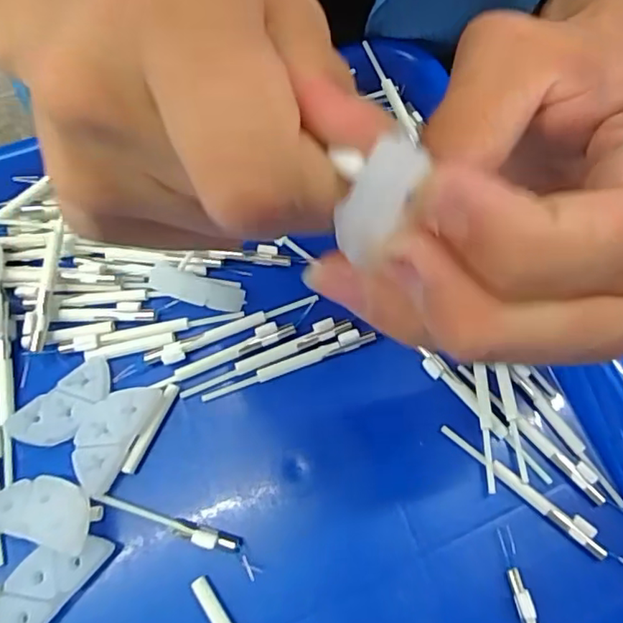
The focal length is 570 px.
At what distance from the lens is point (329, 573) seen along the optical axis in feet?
0.696

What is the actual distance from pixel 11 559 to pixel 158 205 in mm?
154

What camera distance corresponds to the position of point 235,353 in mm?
237

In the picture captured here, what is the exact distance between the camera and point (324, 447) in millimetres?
226

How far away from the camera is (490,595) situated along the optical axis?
20.1 centimetres

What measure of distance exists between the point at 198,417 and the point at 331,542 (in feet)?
0.222

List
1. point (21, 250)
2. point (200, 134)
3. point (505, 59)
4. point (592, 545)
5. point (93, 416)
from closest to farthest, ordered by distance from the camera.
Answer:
point (200, 134), point (505, 59), point (592, 545), point (93, 416), point (21, 250)

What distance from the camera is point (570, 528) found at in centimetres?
20.1

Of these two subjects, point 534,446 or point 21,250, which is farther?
point 21,250

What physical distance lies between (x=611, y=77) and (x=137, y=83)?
10.6cm

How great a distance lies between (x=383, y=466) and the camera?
22.2 centimetres

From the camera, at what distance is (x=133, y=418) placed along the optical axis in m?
0.227

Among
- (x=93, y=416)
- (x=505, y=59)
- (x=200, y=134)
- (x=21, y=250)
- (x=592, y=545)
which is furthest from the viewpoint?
(x=21, y=250)

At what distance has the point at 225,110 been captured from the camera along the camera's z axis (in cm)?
9.7

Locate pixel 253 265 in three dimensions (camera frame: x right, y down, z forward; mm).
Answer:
(-23, -21, 250)

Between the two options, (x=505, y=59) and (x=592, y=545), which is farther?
(x=592, y=545)

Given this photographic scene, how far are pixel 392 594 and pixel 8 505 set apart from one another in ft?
0.437

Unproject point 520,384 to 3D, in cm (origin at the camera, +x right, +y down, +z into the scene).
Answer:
(8.3, 2.8, 21.8)

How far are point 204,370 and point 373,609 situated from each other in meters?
0.105

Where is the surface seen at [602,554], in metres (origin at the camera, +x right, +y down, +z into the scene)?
(0.102, 0.084, 0.196)

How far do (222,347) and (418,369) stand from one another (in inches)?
3.10

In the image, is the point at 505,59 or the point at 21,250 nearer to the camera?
the point at 505,59

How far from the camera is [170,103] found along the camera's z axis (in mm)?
103
